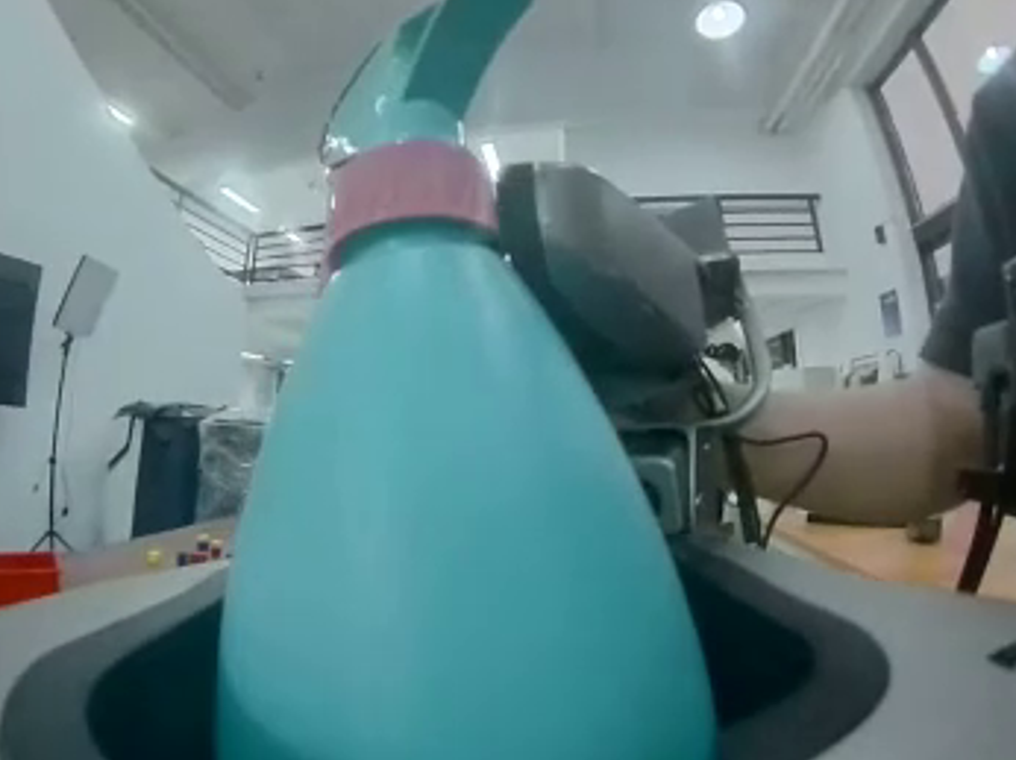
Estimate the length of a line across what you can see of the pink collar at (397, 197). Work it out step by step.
Physical size ≈ 2.9 cm
Edge pixels: (331, 214), (488, 176)
Size in the image = √((488 - 331)² + (214 - 176)²) = 162 px
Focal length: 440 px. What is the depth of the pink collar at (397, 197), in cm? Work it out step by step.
Depth = focal length × physical size / size in the image = 440 × 2.9 / 162 = 7.9 cm
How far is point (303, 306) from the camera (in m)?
4.310
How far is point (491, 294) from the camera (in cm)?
6.5
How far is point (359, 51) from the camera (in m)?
4.411
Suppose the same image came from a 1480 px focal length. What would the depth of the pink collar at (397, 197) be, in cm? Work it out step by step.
Depth = focal length × physical size / size in the image = 1480 × 2.9 / 162 = 26.5 cm
